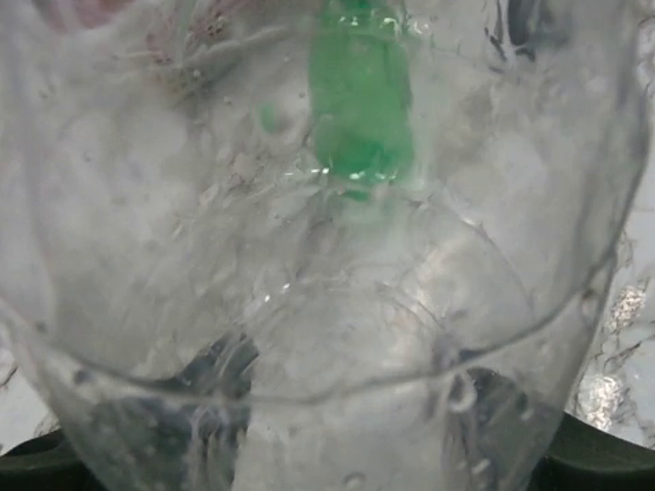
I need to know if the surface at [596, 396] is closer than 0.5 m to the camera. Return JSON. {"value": true}
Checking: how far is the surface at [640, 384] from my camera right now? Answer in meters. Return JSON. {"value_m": 0.289}
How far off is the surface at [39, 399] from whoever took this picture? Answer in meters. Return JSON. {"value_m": 0.325}
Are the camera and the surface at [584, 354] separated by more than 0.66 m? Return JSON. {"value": false}
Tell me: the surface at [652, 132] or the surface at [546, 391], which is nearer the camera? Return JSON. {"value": "surface at [546, 391]"}
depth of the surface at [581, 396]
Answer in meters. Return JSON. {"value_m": 0.290}
